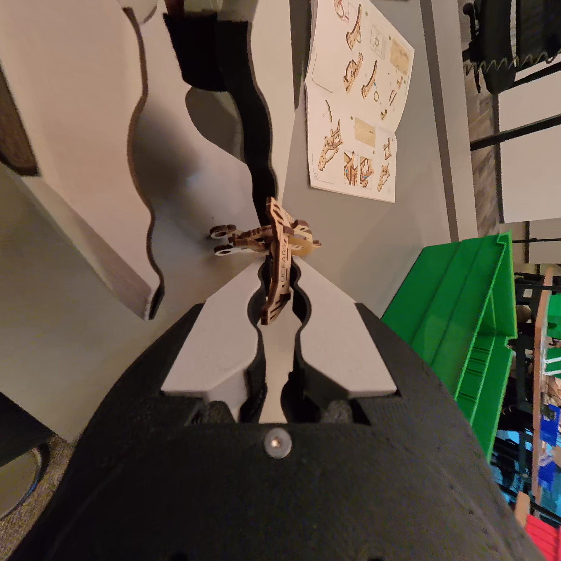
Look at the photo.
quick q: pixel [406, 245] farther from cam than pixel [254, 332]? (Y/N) Y
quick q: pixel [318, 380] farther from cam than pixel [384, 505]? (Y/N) Y
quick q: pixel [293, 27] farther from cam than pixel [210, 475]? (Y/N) Y
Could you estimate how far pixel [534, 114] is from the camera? 296.7 centimeters
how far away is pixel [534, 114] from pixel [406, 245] 448.6 centimeters
